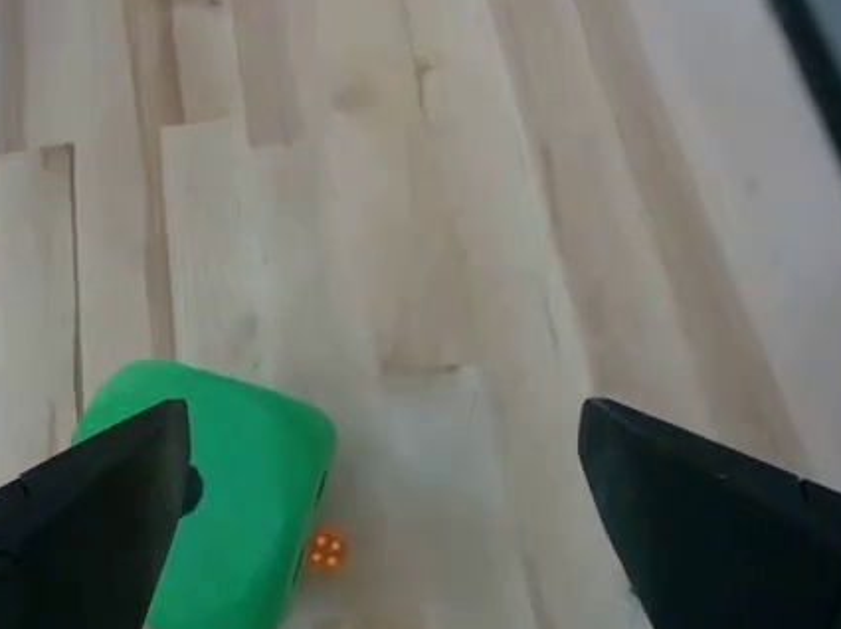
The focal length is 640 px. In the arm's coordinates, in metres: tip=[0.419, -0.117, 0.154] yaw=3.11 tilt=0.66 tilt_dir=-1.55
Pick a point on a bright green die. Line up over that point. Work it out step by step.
Bright green die: at (266, 442)
Where the gripper would land: (371, 476)
Gap right in the image: about -0.033 m
Gap up in the image: about 0.006 m
Image right, in the arm's axes = (cos(yaw), sin(yaw)) = (cos(3.11), sin(3.11)) = (-1.000, 0.032)
Image up, in the arm's axes = (-sin(yaw), cos(yaw)) = (-0.032, -1.000)
Move = gap right * image right + gap up * image up = -0.033 * (-1.000, 0.032) + 0.006 * (-0.032, -1.000) = (0.033, -0.007) m
New position = tip + move = (0.419, -0.117) + (0.033, -0.007) = (0.452, -0.124) m
Length of the move = sqrt(0.033^2 + (-0.007)^2) = 0.034 m
Lined up already (within 0.02 m)? 0.034 >= 0.02, so no
